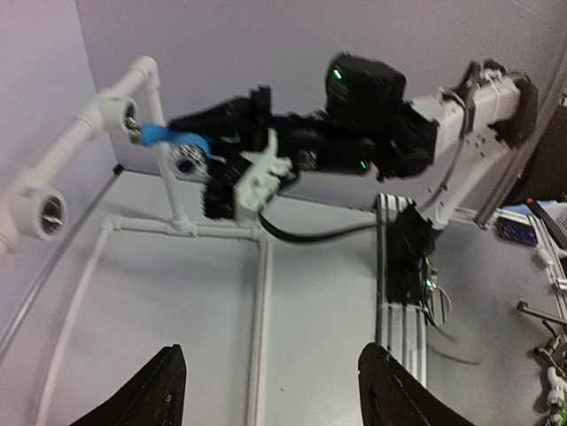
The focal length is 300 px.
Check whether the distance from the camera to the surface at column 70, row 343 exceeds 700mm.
No
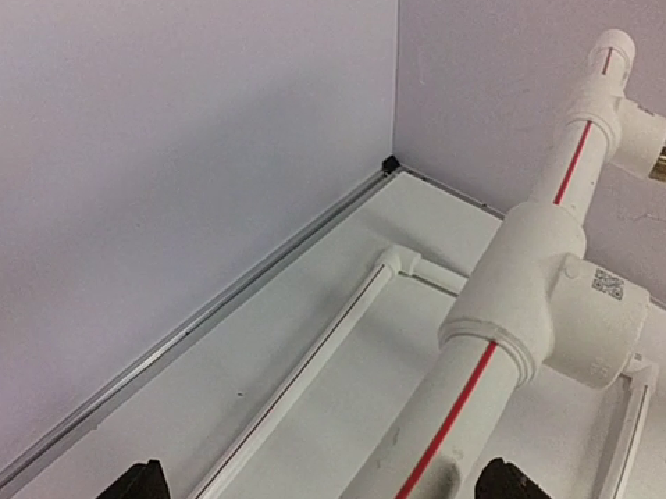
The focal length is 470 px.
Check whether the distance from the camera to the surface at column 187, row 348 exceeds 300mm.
Yes
